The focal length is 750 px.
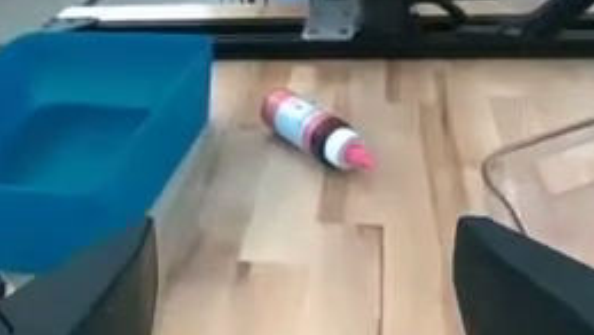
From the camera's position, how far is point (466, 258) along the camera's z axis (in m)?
0.105

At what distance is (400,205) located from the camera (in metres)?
0.512

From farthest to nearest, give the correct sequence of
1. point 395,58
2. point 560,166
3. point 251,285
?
point 395,58
point 560,166
point 251,285

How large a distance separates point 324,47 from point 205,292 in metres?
0.361

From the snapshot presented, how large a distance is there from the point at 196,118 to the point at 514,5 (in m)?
0.433

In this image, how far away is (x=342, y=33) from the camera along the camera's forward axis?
739 millimetres

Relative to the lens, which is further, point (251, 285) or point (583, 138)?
point (583, 138)

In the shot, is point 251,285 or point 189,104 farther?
point 189,104

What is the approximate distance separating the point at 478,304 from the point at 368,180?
0.439 metres

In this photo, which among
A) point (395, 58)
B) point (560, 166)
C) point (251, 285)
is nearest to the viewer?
point (251, 285)

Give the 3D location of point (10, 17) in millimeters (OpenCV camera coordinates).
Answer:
(-1441, -753, 3588)

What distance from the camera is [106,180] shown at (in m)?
0.429

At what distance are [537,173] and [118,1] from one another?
343.8 cm

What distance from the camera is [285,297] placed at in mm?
433

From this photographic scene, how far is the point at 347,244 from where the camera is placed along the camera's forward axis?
0.475 m

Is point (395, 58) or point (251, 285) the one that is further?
point (395, 58)

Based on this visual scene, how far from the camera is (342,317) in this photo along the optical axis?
417 millimetres

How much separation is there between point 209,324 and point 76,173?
8.28 inches

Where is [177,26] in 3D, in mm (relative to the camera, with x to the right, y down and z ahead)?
(-133, -156, 807)

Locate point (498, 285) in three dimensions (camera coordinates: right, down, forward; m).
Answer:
(0.025, 0.014, 0.095)

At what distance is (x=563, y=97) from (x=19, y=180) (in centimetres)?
44.9

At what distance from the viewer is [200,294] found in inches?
17.23

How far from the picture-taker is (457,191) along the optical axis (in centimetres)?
52.3
